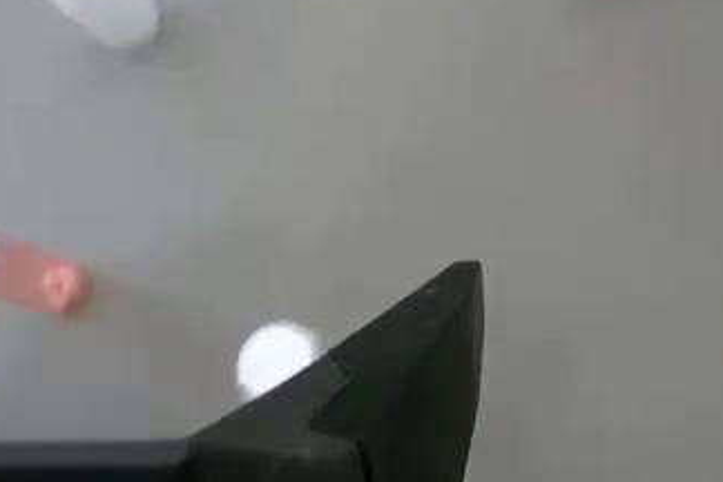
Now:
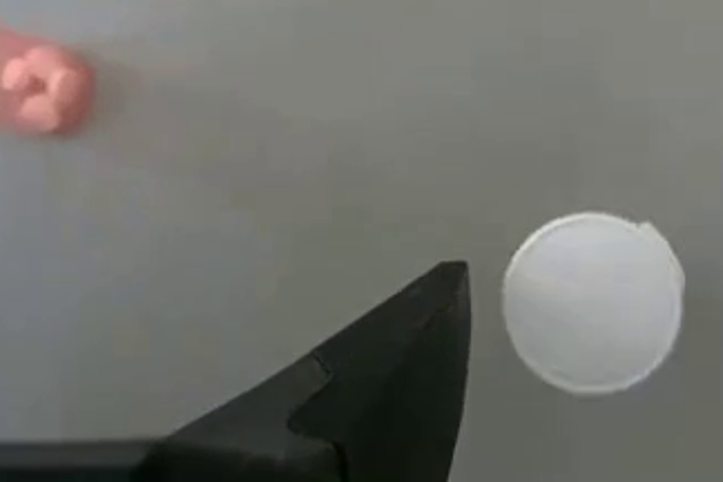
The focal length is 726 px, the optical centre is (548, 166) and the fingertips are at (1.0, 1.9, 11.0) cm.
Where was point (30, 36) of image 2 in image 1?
[60, 258]
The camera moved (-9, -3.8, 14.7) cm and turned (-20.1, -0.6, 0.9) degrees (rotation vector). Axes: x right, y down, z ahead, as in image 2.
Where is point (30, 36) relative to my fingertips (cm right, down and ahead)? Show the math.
Same point in image 1: (60, 258)
Lens distortion: small, but the parallax is too slight for a reliable depth
Estimated depth ≈ 18.4 cm
Right of the camera ≈ -13.3 cm
Down from the camera ≈ -3.3 cm
From the fingertips = (right, down, depth) − fingertips = (-13.3, -3.3, 18.4) − (1.0, 1.9, 11.0) = (-14.3, -5.2, 7.4) cm
If I closed now, would that point be between the fingertips? no
